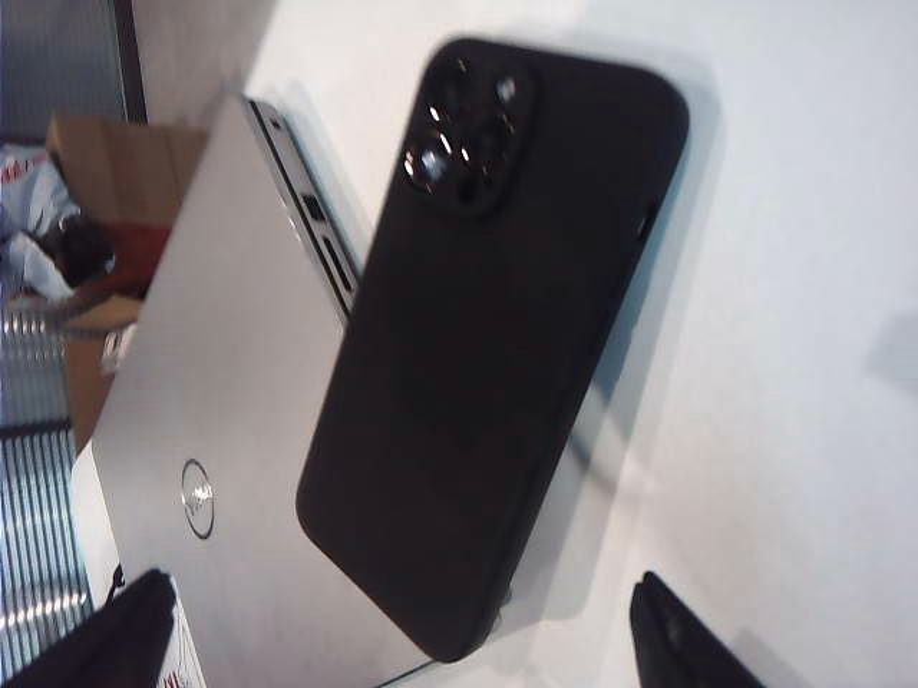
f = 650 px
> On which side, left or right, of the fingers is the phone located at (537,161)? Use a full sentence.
Aligning the TCP with the phone located at (537,161) requires a shift to the right.
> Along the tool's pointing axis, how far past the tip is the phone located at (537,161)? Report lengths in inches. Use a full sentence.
The approach-axis offset between the TCP and the phone located at (537,161) is 3.9 inches.
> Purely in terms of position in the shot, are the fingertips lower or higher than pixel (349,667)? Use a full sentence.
The fingertips are higher in the shot.
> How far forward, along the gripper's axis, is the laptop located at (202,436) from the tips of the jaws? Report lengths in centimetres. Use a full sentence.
Measured along the approach axis, the fingertips are short of the laptop located at (202,436) by 18.1 centimetres.
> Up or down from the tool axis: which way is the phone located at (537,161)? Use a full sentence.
In the tool frame, pointing straight at the phone located at (537,161) requires the gripper to move up.
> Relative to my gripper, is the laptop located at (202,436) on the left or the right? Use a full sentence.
In this image, the laptop located at (202,436) sits on the gripper's left.
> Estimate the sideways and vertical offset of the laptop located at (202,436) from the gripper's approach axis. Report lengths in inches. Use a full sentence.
The sideways and vertical offset from the gripper's axis to the laptop located at (202,436) is 4.8 inches left and 4.8 inches down.
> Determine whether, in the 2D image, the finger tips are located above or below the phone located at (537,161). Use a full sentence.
The finger tips appear below the phone located at (537,161) in the 2D image.
